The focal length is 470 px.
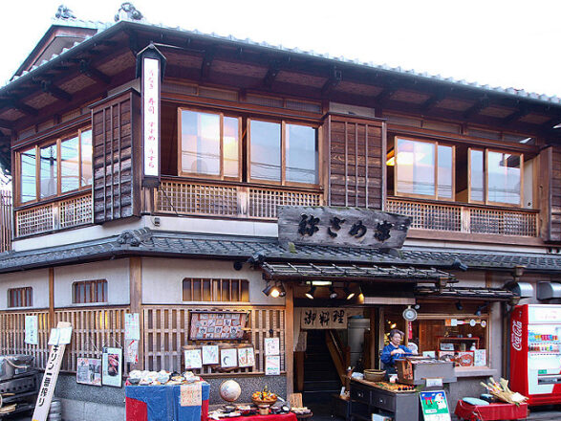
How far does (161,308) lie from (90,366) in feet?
7.48

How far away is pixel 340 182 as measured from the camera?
476 inches

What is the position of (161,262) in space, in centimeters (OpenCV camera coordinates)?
(-255, 111, 1000)

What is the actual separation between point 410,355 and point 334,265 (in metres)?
2.72

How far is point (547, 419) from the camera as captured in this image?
40.0ft

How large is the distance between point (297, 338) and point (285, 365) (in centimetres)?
146

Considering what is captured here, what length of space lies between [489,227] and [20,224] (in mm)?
13566

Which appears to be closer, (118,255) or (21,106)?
(118,255)

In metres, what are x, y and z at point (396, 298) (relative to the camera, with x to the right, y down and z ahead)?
(2.72, 2.06, 11.16)

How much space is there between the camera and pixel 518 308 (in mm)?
12994

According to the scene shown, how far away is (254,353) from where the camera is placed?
10386mm

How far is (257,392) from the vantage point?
10013 millimetres

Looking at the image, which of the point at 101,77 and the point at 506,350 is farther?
the point at 506,350

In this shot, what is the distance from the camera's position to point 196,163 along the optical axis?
36.7ft

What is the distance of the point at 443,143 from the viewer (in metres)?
13.8

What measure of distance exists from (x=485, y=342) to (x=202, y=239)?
8.43 meters

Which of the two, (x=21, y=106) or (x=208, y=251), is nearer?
(x=208, y=251)

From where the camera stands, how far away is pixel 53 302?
37.5 ft

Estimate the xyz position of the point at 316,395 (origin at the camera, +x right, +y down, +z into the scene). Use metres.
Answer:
(1.09, 5.58, 14.25)

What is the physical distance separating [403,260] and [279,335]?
342 centimetres

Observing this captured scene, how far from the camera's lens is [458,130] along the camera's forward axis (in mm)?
14099
